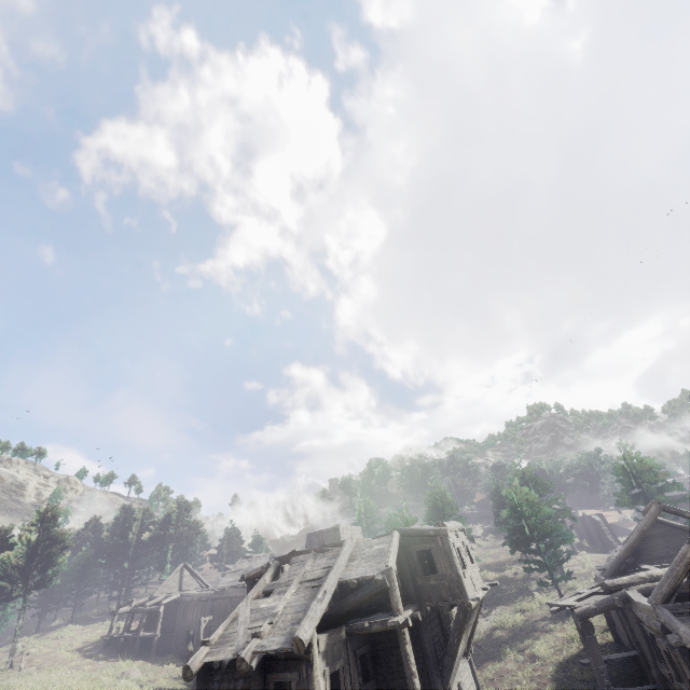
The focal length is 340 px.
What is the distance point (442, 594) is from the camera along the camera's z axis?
48.8 ft

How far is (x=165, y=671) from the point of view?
31.5m

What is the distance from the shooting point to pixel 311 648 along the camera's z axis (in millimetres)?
11914

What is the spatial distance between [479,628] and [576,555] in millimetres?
24113

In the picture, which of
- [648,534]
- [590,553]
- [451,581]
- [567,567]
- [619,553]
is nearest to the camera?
[451,581]

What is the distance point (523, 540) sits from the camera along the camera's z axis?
94.1ft

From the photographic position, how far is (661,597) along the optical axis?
11.8 m

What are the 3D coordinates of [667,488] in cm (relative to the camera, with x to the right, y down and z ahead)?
(2982, 1329, 3186)

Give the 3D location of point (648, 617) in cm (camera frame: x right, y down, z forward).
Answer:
(1115, 1000, 1267)

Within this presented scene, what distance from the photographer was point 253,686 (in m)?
12.0

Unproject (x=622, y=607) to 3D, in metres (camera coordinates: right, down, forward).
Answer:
(13.13, 12.41, 16.31)

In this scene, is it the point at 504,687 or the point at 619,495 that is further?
the point at 619,495

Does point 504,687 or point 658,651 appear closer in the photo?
point 658,651

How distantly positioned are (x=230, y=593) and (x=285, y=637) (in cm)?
3150

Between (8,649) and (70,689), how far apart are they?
123 ft

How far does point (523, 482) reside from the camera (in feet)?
130

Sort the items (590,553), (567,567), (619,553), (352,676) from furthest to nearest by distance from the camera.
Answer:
(590,553) > (567,567) > (619,553) > (352,676)

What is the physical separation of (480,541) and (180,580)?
51261 mm

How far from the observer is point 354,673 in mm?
13273

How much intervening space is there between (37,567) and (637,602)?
50.6 meters

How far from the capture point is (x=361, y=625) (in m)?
13.3

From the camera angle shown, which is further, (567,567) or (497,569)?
(497,569)

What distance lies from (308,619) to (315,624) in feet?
0.93
